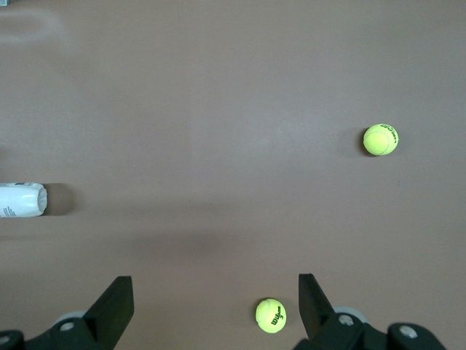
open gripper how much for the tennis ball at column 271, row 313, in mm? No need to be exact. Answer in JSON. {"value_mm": 65}
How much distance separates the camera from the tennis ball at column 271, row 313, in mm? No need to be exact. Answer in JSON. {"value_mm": 609}
